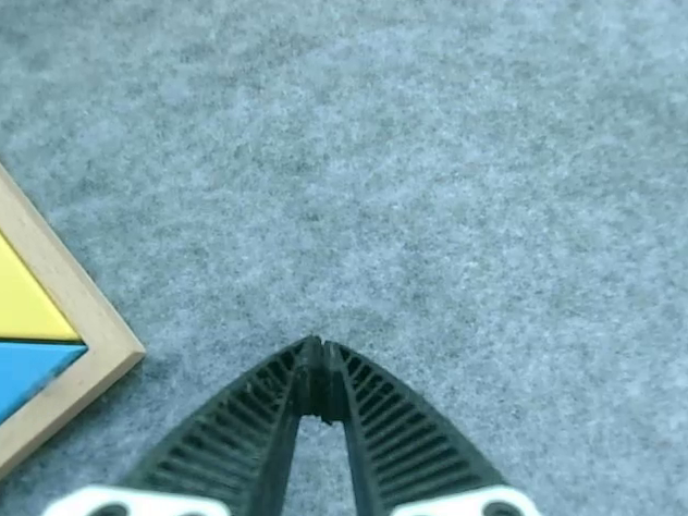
### Tell me the distance from the camera to pixel (236, 312). (Unit: cm)
Approx. 15.0 cm.

### distance from pixel (236, 312) to pixel (482, 218)? (Unit: cm)
Approx. 8.1 cm.

### How far is pixel (542, 28) from me, looking through this camera? (Unit: cm)
Approx. 16.7 cm.

### How far from the camera would you say pixel (285, 44) is? (Unit: cm)
Approx. 17.2 cm.

### Looking at this photo, what's the depth of pixel (610, 434)? (Unit: cm)
Approx. 13.6 cm.

### i need the depth for pixel (592, 308)
(Unit: cm)
Approx. 14.5 cm.

### what's the real distance pixel (610, 434) to pixel (285, 44)
(Unit: cm)
Approx. 16.0 cm.

